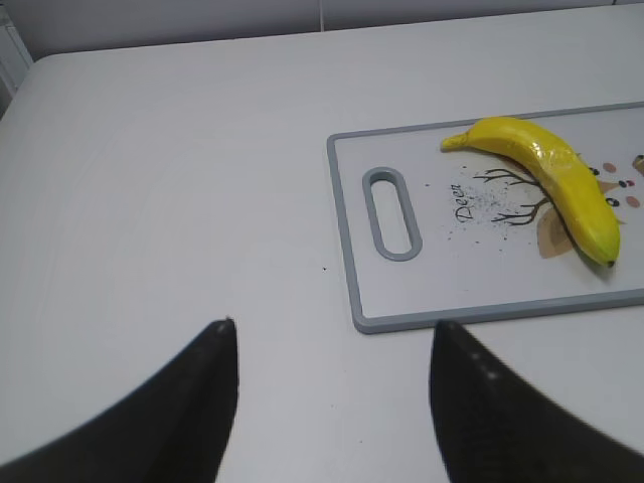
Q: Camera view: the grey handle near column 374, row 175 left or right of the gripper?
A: I'm going with right.
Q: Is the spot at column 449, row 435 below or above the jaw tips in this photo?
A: In the photo, the spot at column 449, row 435 is below the jaw tips.
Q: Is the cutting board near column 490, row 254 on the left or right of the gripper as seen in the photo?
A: I'd say right.
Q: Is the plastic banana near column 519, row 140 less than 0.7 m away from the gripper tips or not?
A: Yes
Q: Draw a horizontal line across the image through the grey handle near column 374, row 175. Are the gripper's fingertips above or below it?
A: The gripper's fingertips appear below the grey handle near column 374, row 175 in the image.
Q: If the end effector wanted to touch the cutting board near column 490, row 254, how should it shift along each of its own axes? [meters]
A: It's 0.134 m right, 0.094 m down and 0.278 m forward.
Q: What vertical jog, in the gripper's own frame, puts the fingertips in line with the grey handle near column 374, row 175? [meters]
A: The gripper's vertical error to the grey handle near column 374, row 175, expressed in its own frame, is 0.049 m down.
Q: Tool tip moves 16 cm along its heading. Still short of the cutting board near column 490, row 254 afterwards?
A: Yes
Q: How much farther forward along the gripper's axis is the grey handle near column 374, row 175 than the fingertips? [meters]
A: Around 0.366 m forward.
